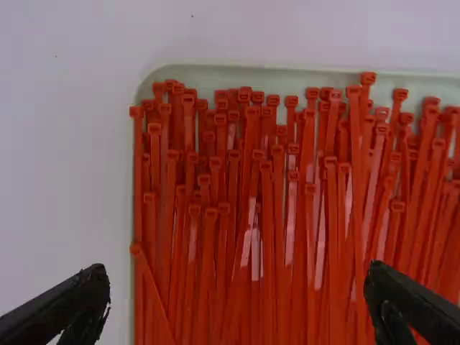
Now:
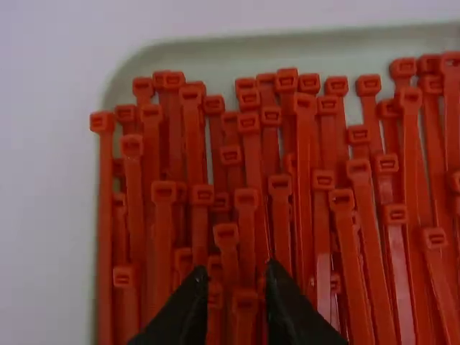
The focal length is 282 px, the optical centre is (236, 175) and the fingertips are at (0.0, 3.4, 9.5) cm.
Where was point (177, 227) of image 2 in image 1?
[178, 173]
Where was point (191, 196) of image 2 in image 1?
[186, 158]
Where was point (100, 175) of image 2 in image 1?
[135, 142]
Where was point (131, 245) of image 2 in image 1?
[153, 182]
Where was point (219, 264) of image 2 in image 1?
[199, 194]
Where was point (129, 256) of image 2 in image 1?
[151, 187]
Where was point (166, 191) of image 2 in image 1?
[173, 155]
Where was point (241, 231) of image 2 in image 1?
[211, 178]
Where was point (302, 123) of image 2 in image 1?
[249, 123]
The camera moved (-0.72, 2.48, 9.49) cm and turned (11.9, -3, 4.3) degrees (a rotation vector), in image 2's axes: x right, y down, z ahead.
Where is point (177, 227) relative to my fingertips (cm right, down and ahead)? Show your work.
In image 1: (178, 173)
Lens distortion: small, but the parallax is too slight for a reliable depth
Depth by eye ~ 11.3 cm
Right of the camera = (x - centre x) * depth / focal length = (177 - 236) * 11.3 / 282 = -2.4 cm
Down from the camera = (y - centre y) * depth / focal length = (227 - 175) * 11.3 / 282 = 2.1 cm
From the fingertips = (right, down, depth) - fingertips = (-2.4, 2.1, 11.3) - (0.0, 3.4, 9.5) = (-2.4, -1.3, 1.8) cm
Between the fingers? no
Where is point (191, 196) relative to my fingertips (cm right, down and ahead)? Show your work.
In image 1: (186, 158)
Lens distortion: small
With the camera's turn undone = (186, 158) rotated by (-11.9, 3, -4.3) degrees = (202, 220)
Disparity in y = 220 - 196 = 24 px
Pixels from centre = 220 - 175 = 45 px
Depth = (focal length * move down - pixels from centre * move ahead) / disparity = (282 * 2.48 - 45 * 9.49) / 24 = (699.36 - 427.05) / 24 = 272.31 / 24 = 11.3 cm
Right of the camera = (x - centre x) * depth / focal length = (191 - 236) * 11.3 / 282 = -1.8 cm
Down from the camera = (y - centre y) * depth / focal length = (196 - 175) * 11.3 / 282 = 0.8 cm
From the fingertips = (right, down, depth) - fingertips = (-1.8, 0.8, 11.3) - (0.0, 3.4, 9.5) = (-1.8, -2.6, 1.8) cm
Between the fingers? no
